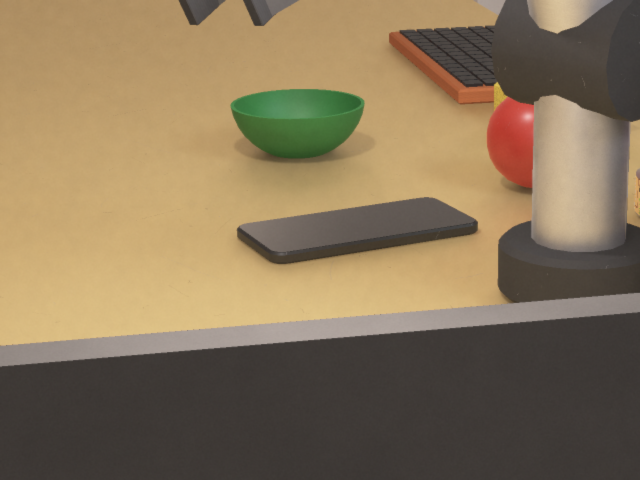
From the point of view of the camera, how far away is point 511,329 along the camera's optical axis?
1.963ft

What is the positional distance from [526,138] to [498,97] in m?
0.24

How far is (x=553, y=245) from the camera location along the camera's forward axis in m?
0.99

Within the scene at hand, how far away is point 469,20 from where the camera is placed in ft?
6.30

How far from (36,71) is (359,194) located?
0.57 metres

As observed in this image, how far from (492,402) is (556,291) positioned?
1.229 ft

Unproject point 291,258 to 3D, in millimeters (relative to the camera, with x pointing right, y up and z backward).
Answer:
(-19, -12, -1080)

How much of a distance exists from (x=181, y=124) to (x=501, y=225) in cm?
40.4

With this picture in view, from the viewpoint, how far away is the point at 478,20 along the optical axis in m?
1.92

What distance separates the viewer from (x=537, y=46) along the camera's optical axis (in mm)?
951

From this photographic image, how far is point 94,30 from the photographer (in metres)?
1.91

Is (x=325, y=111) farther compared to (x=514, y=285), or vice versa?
(x=325, y=111)

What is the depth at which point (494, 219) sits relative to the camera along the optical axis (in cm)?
116.7

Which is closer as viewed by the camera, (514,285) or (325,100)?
(514,285)

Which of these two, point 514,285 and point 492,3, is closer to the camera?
point 514,285

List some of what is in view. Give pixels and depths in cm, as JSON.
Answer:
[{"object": "phone", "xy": [355, 230], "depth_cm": 112.1}]

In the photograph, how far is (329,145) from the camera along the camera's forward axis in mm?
1325

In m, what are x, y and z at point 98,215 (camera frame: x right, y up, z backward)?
(-0.161, 0.018, -1.195)
